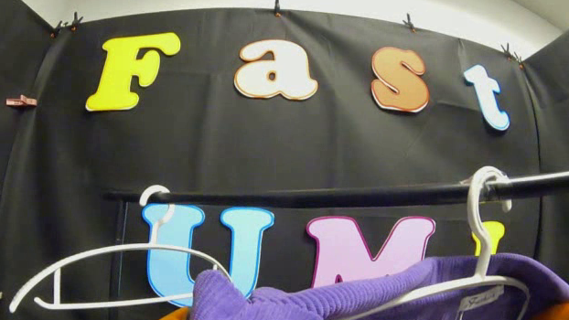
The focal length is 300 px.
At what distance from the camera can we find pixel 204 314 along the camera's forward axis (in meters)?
0.110

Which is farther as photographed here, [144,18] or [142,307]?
[144,18]

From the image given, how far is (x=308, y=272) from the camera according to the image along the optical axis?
666mm

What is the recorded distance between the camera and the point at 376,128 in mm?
804

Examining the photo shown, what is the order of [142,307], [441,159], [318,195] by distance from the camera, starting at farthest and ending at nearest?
[441,159]
[142,307]
[318,195]

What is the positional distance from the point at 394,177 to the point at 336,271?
1.036 ft

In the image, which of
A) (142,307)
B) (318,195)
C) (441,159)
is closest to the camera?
(318,195)

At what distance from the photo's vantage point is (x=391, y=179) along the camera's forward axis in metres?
0.766

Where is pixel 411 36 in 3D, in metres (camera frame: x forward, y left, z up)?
(0.915, -0.495, 0.499)

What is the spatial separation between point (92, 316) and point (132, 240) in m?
0.307

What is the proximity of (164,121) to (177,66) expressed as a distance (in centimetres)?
21.5

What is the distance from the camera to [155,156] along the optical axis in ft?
2.353

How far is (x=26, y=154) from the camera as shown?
2.154ft

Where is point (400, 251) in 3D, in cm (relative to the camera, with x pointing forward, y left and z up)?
(68.5, -31.3, -25.6)

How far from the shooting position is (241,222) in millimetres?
681

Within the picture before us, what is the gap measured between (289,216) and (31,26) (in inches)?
46.97

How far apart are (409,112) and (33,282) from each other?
941mm

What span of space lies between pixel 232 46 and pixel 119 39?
1.335 feet

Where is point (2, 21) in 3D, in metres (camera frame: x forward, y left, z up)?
(0.533, 0.899, 0.584)

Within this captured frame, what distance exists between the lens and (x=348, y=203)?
0.806 ft

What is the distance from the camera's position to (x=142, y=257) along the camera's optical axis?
63.4 centimetres

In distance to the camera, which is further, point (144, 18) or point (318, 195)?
point (144, 18)

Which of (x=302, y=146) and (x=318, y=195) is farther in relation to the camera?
(x=302, y=146)
